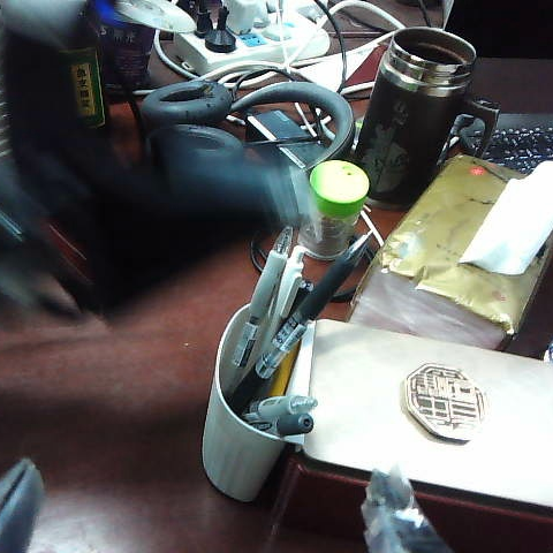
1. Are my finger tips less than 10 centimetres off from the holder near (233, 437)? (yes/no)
no
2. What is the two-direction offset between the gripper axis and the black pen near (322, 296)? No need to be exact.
4 centimetres to the right, 8 centimetres down
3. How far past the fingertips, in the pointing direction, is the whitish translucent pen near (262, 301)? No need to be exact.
18 centimetres
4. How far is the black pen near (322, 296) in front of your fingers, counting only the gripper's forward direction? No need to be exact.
17 centimetres
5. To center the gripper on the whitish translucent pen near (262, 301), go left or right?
right
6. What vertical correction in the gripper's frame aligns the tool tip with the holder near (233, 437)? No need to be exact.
14 centimetres down
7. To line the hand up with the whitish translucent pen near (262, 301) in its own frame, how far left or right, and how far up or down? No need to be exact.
1 centimetre to the right / 9 centimetres down
